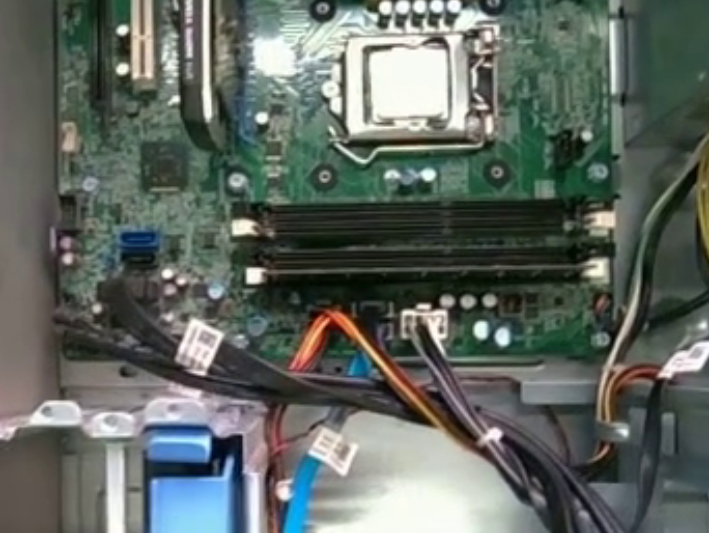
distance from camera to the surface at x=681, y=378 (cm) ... 30.1
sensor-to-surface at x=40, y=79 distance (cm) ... 35.4
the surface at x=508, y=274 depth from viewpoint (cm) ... 36.0
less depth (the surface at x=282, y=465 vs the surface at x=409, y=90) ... surface at x=282, y=465
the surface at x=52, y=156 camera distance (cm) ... 36.4
